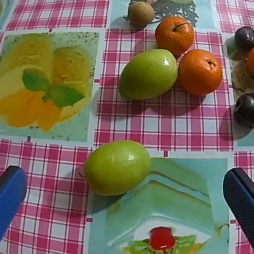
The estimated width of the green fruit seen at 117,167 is 4.9 centimeters.
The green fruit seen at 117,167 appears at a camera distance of 15.8 centimeters.
